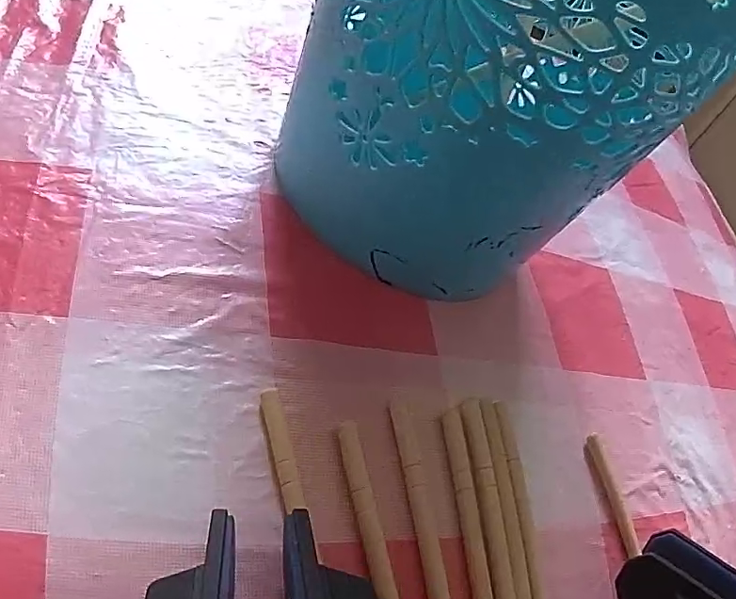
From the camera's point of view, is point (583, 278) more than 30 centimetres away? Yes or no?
no
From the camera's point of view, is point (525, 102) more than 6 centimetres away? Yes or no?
yes
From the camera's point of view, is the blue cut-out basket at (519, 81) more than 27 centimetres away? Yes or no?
no
